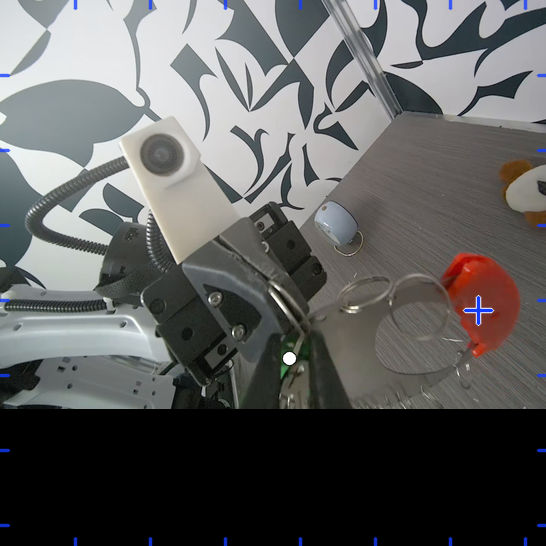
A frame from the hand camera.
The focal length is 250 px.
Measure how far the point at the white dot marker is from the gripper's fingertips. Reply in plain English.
It measures 1 centimeter.
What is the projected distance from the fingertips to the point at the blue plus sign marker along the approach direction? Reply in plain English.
1 centimeter ahead.
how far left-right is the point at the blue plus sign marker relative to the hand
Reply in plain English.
Probably 8 centimeters to the right.
